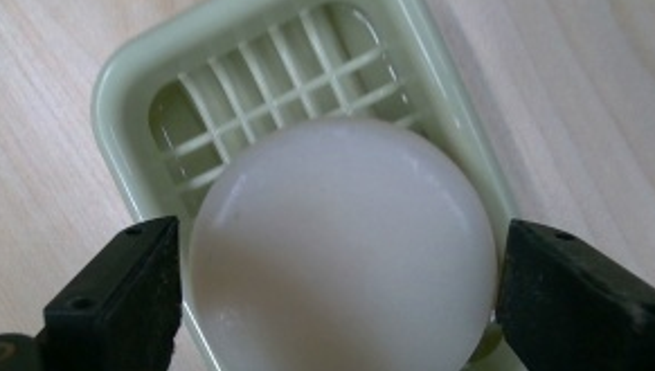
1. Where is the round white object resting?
It is resting on the pale green slatted dish.
2. More than 200 millimetres between the camera and the white round soap near (341, 266)?
no
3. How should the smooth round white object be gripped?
Gently but firmly, by its sides
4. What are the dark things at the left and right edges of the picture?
The gripper's fingers
